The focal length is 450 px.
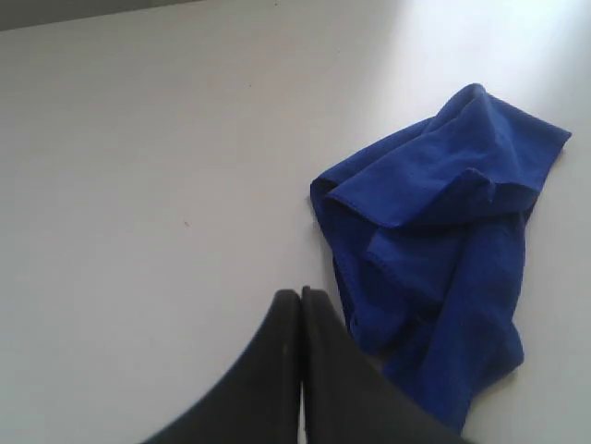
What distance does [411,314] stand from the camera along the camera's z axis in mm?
289

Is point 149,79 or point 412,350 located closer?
point 412,350

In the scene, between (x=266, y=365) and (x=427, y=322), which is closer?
(x=266, y=365)

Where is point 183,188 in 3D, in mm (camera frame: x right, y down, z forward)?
(-92, -11, 380)

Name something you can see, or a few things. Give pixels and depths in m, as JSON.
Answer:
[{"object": "towel", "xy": [442, 231], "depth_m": 0.336}]

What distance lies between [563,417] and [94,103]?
0.457 meters

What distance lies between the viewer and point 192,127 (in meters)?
0.438

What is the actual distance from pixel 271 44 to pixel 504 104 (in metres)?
0.279

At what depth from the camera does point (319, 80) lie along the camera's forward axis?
515 mm

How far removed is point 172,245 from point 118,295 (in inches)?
2.03

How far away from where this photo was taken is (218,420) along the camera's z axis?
0.064m

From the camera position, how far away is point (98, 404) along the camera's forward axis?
0.842ft

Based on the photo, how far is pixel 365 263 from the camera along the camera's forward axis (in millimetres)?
322

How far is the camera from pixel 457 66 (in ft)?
1.846

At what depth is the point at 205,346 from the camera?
28.5cm

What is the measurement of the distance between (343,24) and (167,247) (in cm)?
42.6

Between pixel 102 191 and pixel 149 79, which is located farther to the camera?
pixel 149 79

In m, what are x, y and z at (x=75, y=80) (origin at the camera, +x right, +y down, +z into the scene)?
(-0.227, -0.126, 0.476)
